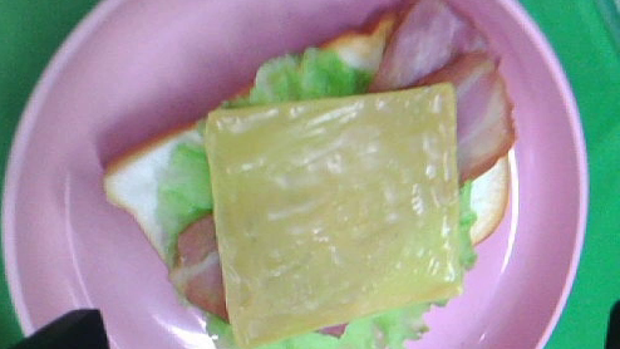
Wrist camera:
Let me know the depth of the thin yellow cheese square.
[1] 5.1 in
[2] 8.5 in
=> [2]
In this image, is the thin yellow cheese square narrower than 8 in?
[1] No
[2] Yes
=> [2]
